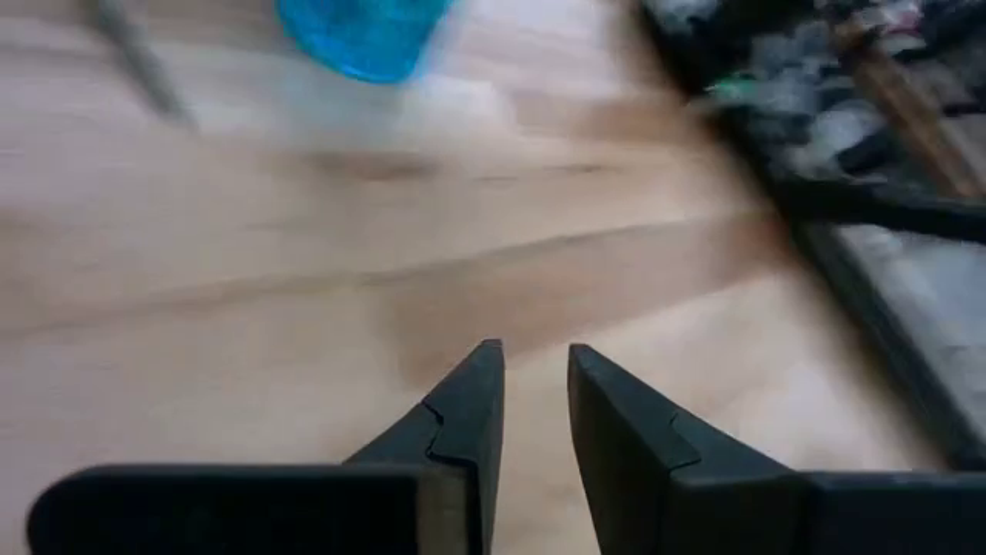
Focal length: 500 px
> How far must the end effector travel sideways and vertically to aim directly at the blue vase at (362, 31)?
1: 6 centimeters to the left and 8 centimeters up 2: 6 centimeters to the right and 8 centimeters up 3: 6 centimeters to the left and 8 centimeters down 4: 6 centimeters to the right and 8 centimeters down
1
> Along the approach direction, how far is the blue vase at (362, 31) past the fingertips?
1: 7 centimeters 2: 10 centimeters
2
